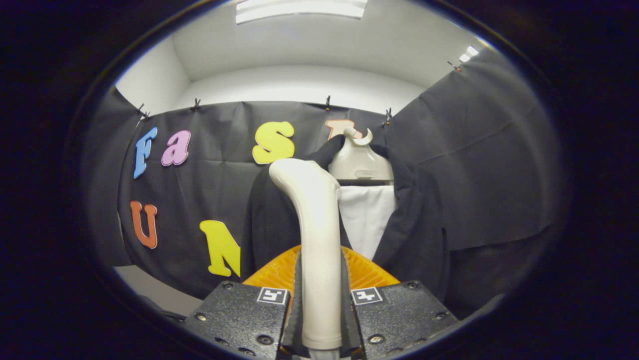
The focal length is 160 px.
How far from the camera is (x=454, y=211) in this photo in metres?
0.403

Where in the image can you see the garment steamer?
(314,225)

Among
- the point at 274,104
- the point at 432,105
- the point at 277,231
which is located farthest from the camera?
the point at 274,104

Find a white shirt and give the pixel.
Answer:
[367,220]

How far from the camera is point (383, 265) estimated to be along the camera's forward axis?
0.699 feet

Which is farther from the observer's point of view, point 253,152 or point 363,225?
point 253,152

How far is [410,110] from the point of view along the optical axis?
2.084ft

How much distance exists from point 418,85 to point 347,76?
2.708 feet

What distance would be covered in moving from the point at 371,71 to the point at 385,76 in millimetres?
150

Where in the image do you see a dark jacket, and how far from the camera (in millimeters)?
(414, 225), 238 millimeters

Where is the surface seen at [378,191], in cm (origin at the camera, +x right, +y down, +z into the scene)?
(9.5, 1.0, 27.3)

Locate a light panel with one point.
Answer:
(299,7)

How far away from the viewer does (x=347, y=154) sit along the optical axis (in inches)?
12.35

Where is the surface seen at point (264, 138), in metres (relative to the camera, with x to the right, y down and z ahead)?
(-0.265, -0.246, 0.677)

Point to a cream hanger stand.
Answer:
(359, 162)

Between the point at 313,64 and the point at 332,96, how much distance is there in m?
0.565

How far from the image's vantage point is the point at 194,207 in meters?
0.533

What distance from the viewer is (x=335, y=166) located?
29.9cm

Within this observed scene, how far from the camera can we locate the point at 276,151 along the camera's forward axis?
0.681 m

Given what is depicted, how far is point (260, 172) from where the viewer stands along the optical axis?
0.286 metres

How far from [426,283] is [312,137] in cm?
75.5

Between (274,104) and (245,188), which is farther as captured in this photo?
(274,104)
